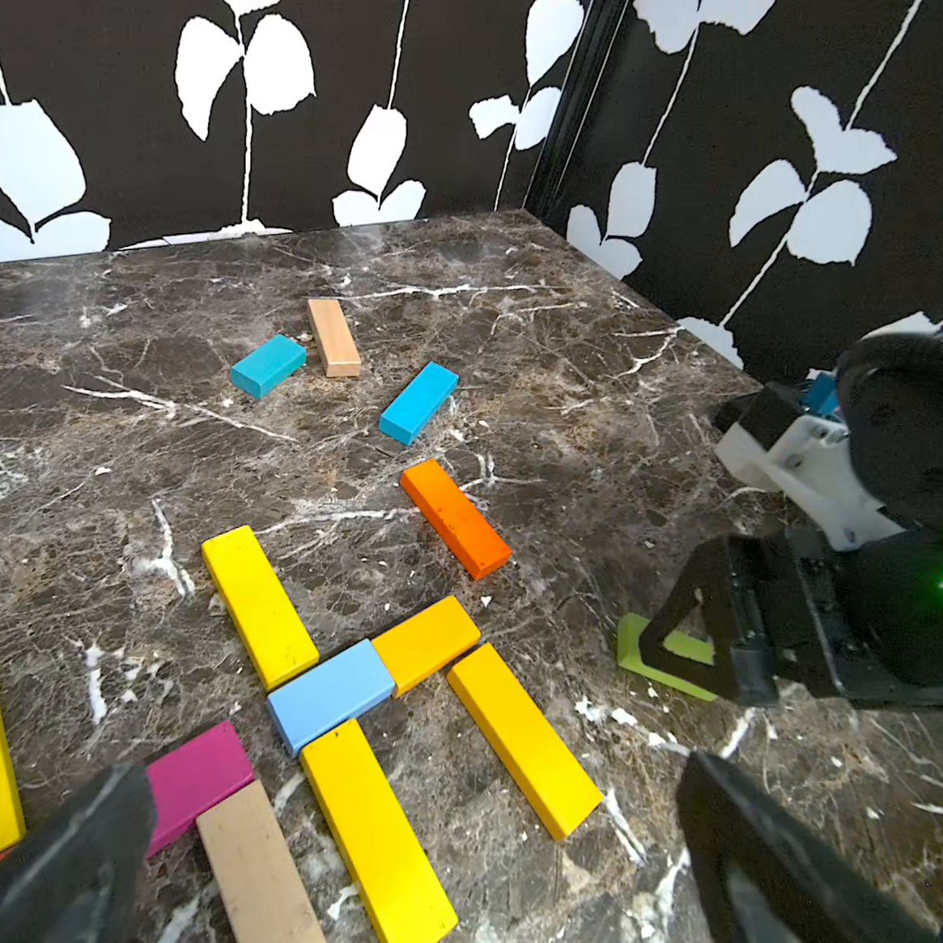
Checking: how far is the yellow bar at (407, 905) from my camera right now?
Approximately 23 cm.
I need the actual distance from the pink bar at (202, 770) to the light blue bar at (337, 690), not the on-screen one.
Approximately 7 cm.
What is the length of the light blue bar at (337, 690) at its widest or tallest, whichever is longer?
Approximately 6 cm.
What's the distance from my viewpoint to the light blue bar at (337, 690)?
Approximately 28 cm.
